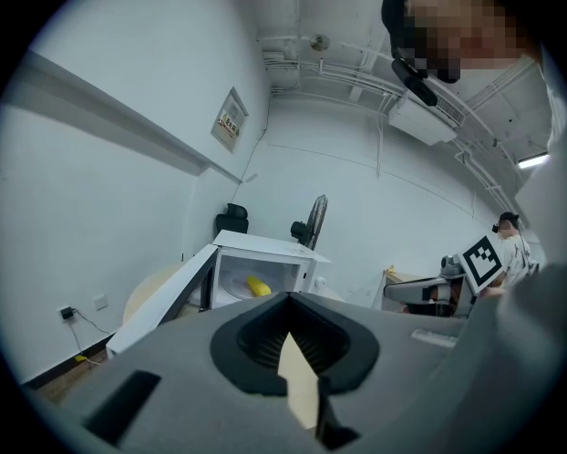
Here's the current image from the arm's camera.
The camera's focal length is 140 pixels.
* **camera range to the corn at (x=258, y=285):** 51 centimetres.
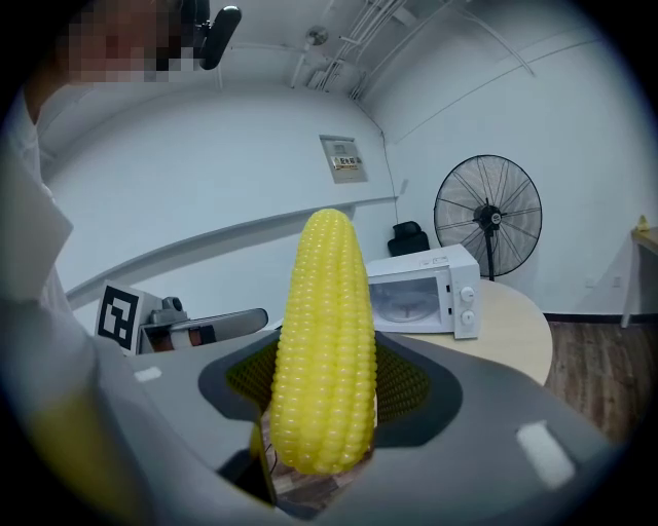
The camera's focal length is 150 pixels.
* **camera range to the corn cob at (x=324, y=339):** 7 centimetres.
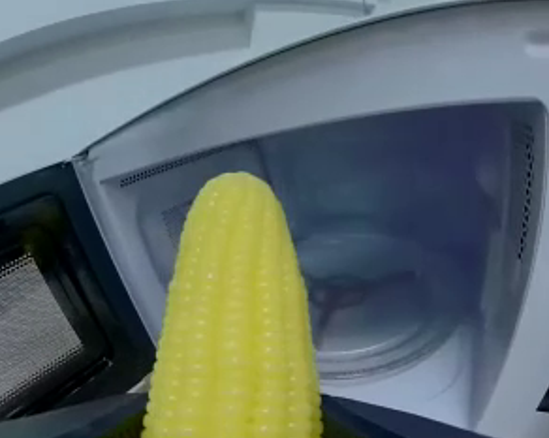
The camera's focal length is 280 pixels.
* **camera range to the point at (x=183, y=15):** 94 centimetres.
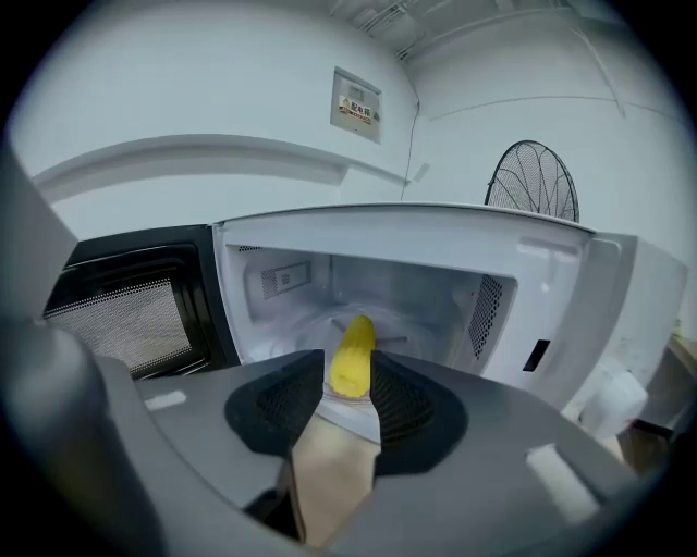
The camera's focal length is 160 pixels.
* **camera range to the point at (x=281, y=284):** 32 centimetres.
